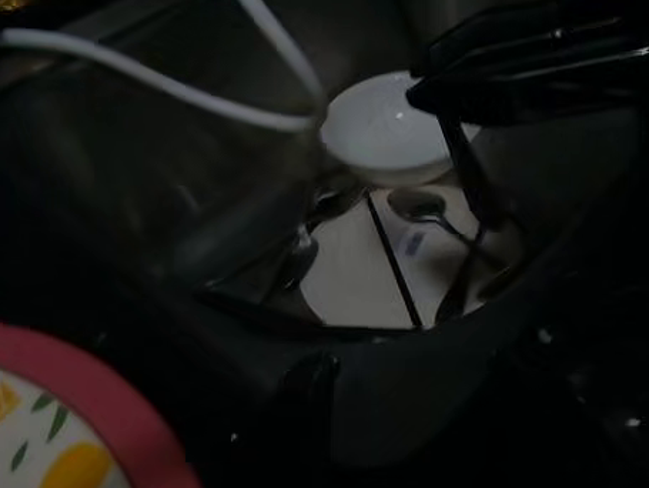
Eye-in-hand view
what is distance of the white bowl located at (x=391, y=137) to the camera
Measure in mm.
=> 504 mm.
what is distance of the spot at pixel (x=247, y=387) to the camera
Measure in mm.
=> 163 mm.
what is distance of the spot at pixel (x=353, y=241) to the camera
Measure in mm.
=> 477 mm.
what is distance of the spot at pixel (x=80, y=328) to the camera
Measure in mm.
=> 179 mm.
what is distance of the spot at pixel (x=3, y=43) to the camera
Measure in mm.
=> 367 mm.
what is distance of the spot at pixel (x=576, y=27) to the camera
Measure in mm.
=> 162 mm.
